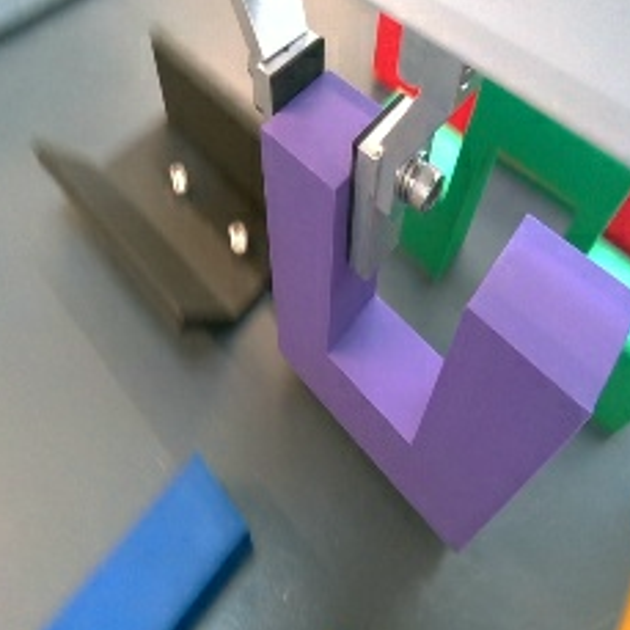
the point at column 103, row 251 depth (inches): 9.4
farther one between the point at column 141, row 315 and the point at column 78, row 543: point at column 141, row 315
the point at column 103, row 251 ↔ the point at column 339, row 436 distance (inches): 6.0
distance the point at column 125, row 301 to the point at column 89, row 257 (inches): 1.3
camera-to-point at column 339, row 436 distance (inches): 8.0
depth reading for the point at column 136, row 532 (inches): 6.1
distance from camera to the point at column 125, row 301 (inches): 9.0
